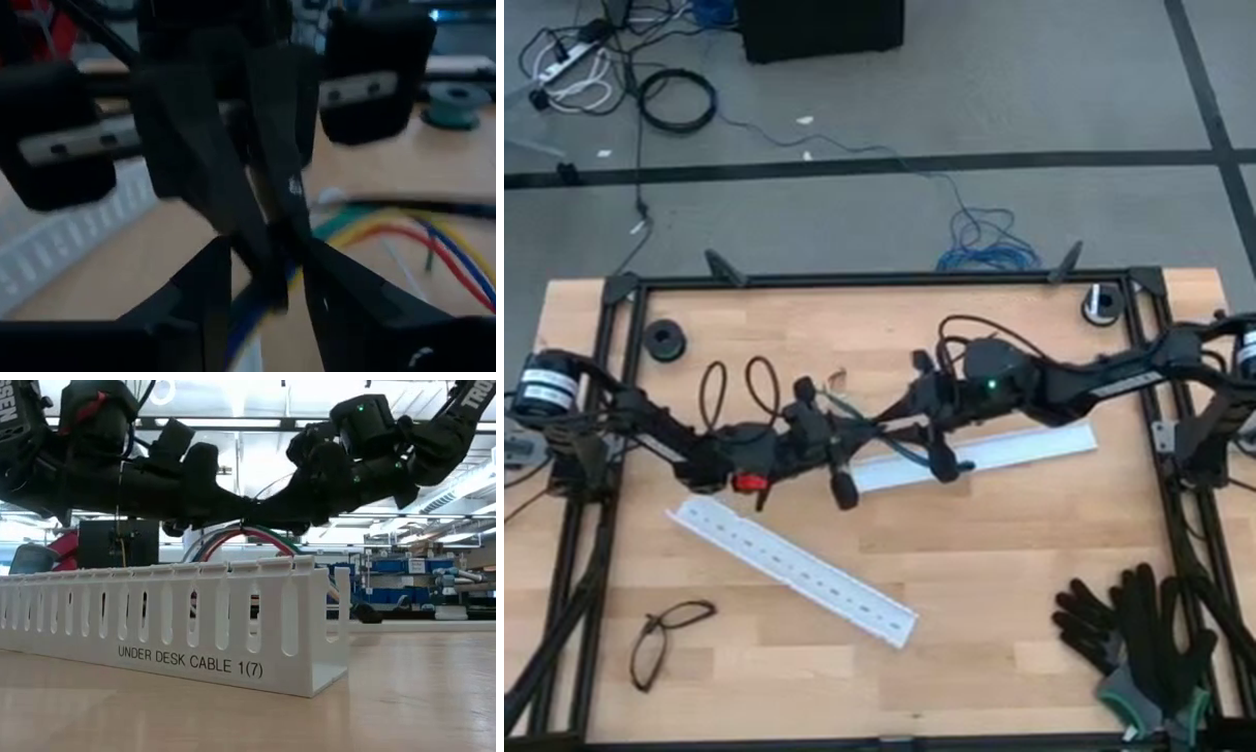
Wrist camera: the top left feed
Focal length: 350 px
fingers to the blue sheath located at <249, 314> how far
2 centimeters.

